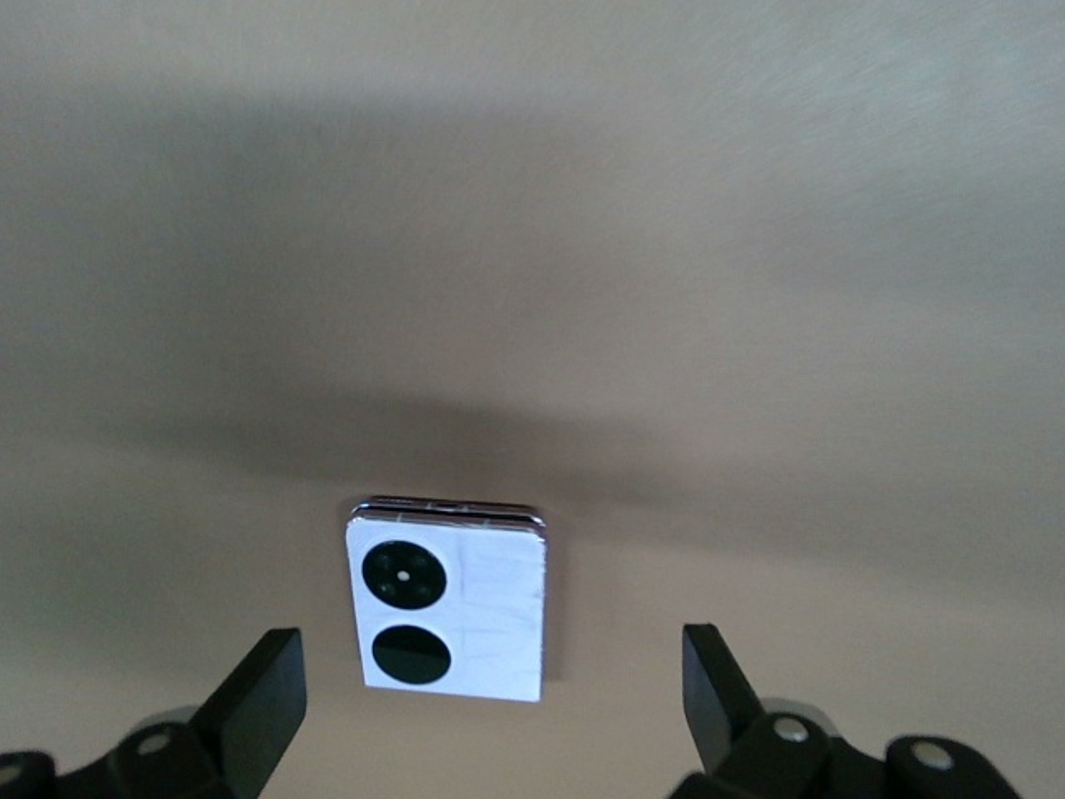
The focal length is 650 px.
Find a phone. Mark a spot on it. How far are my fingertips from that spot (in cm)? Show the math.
Where the fingertips would meet: at (494, 636), depth ≈ 16.4 cm
Phone: at (450, 575), depth ≈ 23.3 cm
Forward = object depth - fingertip depth = 23.3 - 16.4 = 6.9 cm
Right of the fingertips ≈ -2.0 cm
Down from the fingertips ≈ 0.3 cm
Distance = √(forward² + right² + down²) = √(6.9² + (-2.0)² + 0.3²) = 7.2 cm
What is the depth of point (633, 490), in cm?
23.1
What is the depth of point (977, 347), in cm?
19.8
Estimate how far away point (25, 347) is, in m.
0.233
